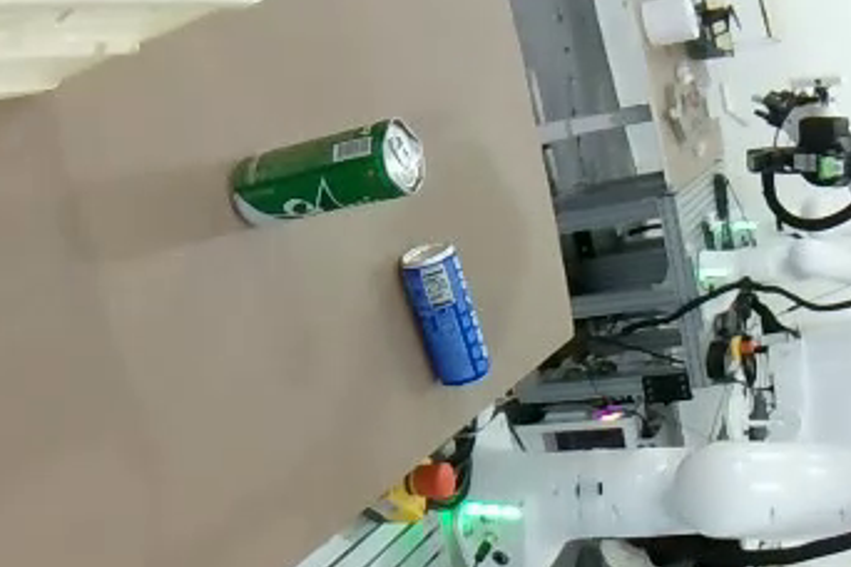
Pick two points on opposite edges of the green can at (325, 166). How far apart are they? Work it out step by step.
Actual size ≈ 4.7 cm
Opposite edges: (319, 140), (336, 207)
Size in the image = √((336 - 319)² + (207 - 140)²) = 69 px
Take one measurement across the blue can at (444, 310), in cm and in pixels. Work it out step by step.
Actual size ≈ 13.7 cm
Opposite edges: (423, 245), (467, 382)
Size in the image = √((467 - 423)² + (382 - 245)²) = 144 px
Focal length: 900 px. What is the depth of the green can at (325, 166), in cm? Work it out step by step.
Depth = focal length × actual size / size in the image = 900 × 4.7 / 69 = 61.3 cm
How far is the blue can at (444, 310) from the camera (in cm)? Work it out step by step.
Depth = focal length × actual size / size in the image = 900 × 13.7 / 144 = 85.6 cm
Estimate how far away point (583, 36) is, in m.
4.254
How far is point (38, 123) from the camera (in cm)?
48.4
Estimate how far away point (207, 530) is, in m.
0.594
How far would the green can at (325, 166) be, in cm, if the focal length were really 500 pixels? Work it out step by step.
Depth = focal length × actual size / size in the image = 500 × 4.7 / 69 = 34.1 cm
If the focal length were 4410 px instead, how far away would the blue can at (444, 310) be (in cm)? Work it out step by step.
Depth = focal length × actual size / size in the image = 4410 × 13.7 / 144 = 419.6 cm
